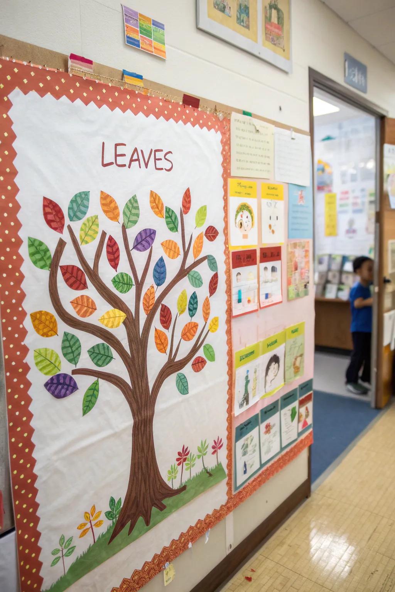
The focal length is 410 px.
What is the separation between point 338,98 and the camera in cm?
251

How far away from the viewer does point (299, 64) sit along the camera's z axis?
2035 mm

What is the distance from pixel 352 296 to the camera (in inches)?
144

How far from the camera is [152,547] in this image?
4.56 ft

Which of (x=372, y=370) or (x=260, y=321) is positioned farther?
(x=372, y=370)

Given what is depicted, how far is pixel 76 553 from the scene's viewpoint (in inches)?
46.0

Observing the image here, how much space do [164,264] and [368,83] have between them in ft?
7.58

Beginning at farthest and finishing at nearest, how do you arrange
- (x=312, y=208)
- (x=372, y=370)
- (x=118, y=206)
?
(x=372, y=370), (x=312, y=208), (x=118, y=206)

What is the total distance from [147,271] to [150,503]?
0.77 metres

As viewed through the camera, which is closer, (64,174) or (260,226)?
(64,174)

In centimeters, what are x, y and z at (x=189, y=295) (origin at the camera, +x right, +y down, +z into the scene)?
(-3, 0, 147)

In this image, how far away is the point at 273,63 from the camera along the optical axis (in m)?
1.82

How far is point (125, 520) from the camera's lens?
1.30 meters

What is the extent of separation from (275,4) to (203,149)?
886mm

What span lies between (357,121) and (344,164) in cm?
48

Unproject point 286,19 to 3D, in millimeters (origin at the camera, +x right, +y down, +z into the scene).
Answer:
(405, -1262, 1885)

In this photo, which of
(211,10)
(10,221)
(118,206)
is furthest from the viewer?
(211,10)

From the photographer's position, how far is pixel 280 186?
1.92 m

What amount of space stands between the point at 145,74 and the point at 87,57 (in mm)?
217

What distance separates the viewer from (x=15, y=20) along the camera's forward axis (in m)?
0.98

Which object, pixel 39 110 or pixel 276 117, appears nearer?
pixel 39 110

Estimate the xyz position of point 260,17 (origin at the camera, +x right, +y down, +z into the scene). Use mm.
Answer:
(264, -1168, 1735)

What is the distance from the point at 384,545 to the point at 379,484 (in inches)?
20.7
